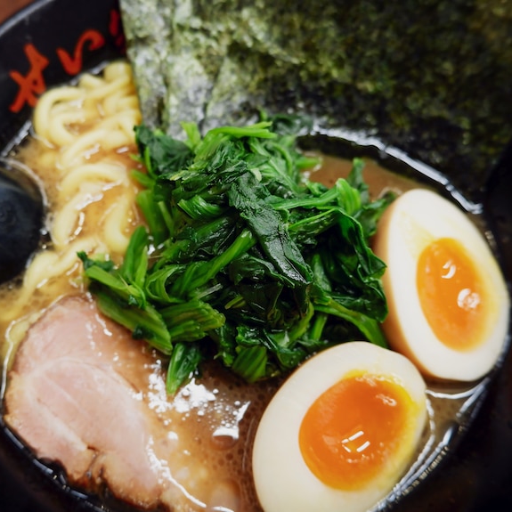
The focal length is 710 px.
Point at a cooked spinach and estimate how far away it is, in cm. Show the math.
Position in the image: (244, 253)
Endpoints: (81, 253), (383, 266)
Span in pixels = √((383 − 81)² + (266 − 253)²) = 302 px
Actual span ≈ 8.1 cm
Distance = focal length × actual span / span in pixels = 710 × 8.1 / 302 = 19.0 cm
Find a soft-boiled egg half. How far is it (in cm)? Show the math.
Position in the image: (441, 288)
Endpoints: (410, 190), (469, 379)
Span in pixels = √((469 − 410)² + (379 − 190)²) = 198 px
Actual span ≈ 5.5 cm
Distance = focal length × actual span / span in pixels = 710 × 5.5 / 198 = 19.7 cm
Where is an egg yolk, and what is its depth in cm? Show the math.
Position in the image: (354, 430)
Endpoints: (315, 475), (395, 384)
Span in pixels = √((395 − 315)² + (475 − 384)²) = 121 px
Actual span ≈ 3.1 cm
Distance = focal length × actual span / span in pixels = 710 × 3.1 / 121 = 18.2 cm
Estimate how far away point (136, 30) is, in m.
0.224
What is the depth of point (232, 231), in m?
0.184
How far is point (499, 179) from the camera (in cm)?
21.7
